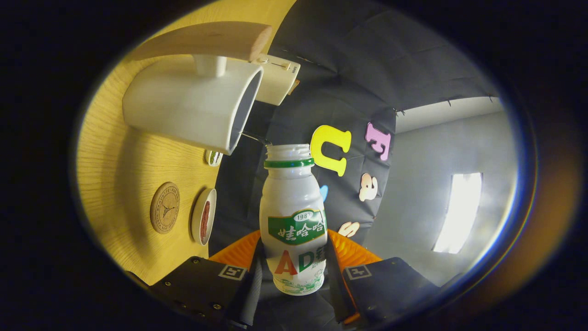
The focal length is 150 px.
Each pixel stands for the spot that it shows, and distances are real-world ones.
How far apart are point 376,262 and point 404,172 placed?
3025mm

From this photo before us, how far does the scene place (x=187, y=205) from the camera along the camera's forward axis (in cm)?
29.4

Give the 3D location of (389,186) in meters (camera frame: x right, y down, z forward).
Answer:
(1.740, 0.337, 2.469)

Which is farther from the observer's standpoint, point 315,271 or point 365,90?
point 365,90

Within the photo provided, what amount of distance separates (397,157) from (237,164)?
3.009 metres

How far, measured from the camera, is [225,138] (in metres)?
0.101

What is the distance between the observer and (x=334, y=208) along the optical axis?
3.536 feet

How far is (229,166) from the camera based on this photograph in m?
0.760

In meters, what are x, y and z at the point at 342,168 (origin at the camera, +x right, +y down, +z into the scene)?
(0.332, -0.025, 1.093)

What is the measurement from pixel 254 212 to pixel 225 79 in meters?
0.854

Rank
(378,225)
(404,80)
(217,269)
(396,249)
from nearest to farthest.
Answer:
(217,269) → (404,80) → (396,249) → (378,225)

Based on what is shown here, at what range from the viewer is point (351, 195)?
1.143 m

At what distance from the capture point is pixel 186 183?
27.6 cm

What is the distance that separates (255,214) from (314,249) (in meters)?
0.806

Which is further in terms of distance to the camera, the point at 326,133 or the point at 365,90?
the point at 365,90

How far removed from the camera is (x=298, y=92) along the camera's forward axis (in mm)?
920

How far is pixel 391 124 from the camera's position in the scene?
1.400 meters

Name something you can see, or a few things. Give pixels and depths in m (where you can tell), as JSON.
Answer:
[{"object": "dark cloth wall", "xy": [358, 82], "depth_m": 1.130}, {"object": "small white dish", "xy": [203, 216]}, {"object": "round wooden coaster", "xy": [165, 207]}, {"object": "wooden tabletop", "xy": [123, 175]}, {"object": "bright window", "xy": [459, 211]}, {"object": "light wooden block", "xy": [206, 40]}]
